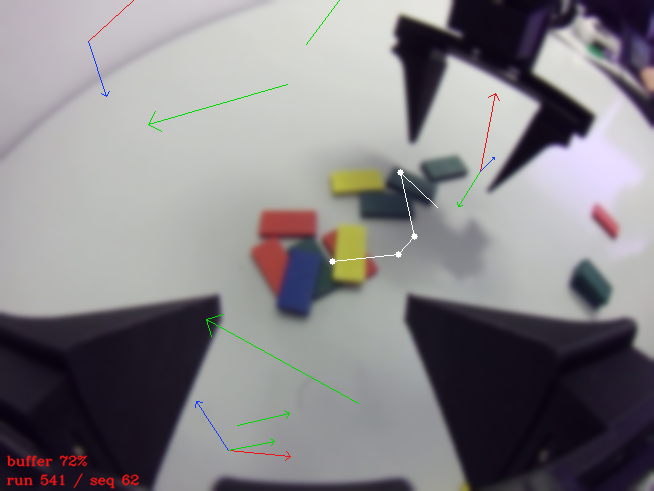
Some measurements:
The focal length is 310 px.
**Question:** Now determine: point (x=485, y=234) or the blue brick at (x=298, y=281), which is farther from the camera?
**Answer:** point (x=485, y=234)

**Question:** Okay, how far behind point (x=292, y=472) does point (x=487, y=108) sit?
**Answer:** 17.4 centimetres

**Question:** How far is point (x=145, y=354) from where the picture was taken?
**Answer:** 6.3 centimetres

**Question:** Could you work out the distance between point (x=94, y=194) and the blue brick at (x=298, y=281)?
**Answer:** 23.2 centimetres

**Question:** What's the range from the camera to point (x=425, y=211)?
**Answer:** 24.1 centimetres

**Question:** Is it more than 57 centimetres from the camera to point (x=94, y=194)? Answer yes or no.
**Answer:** no

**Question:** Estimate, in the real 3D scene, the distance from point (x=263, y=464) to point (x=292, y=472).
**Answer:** 1.8 centimetres

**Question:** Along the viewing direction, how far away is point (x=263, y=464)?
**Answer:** 15.0 centimetres

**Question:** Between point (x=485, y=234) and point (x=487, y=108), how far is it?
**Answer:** 19.9 centimetres

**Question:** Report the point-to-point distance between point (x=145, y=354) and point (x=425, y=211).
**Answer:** 22.4 centimetres

